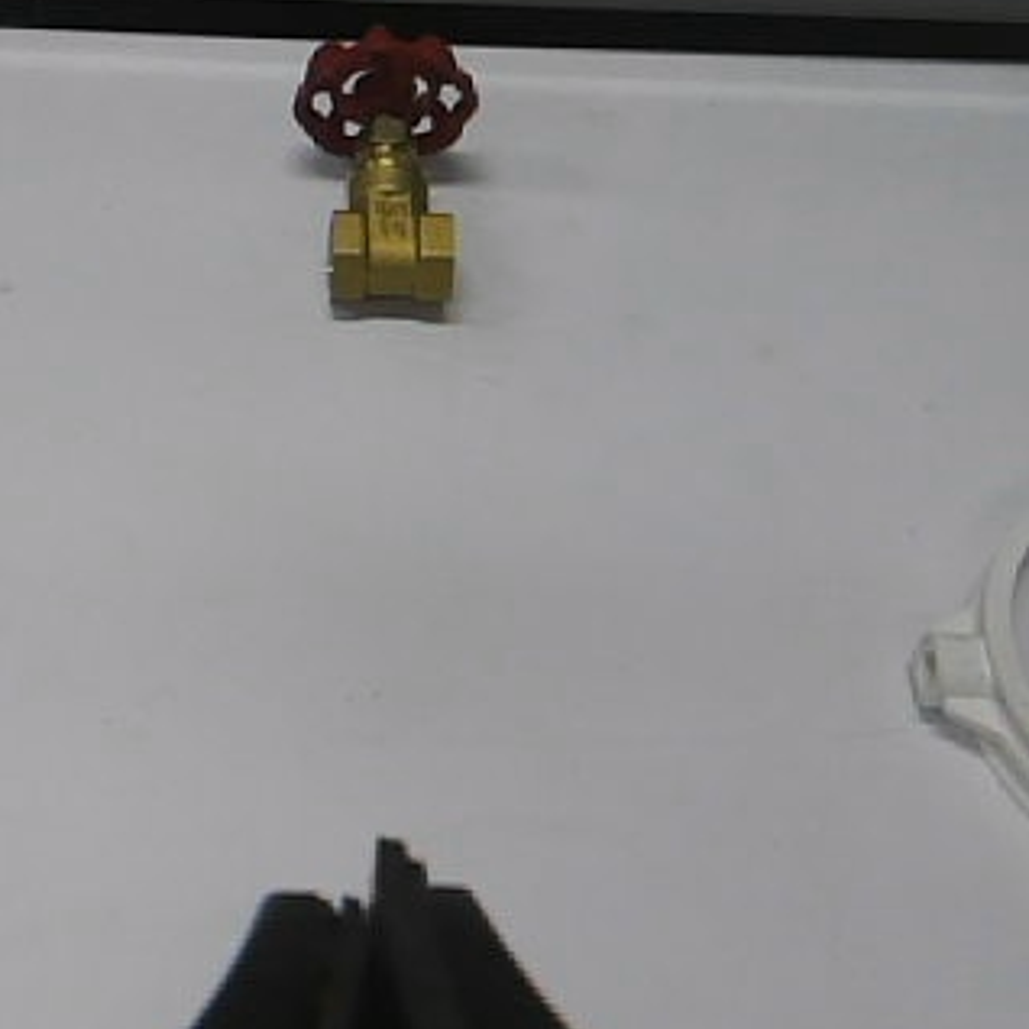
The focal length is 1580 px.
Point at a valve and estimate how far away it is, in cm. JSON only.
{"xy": [383, 101], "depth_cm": 46.0}
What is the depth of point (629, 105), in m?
0.510
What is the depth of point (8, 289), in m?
0.443
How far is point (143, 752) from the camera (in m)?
0.361
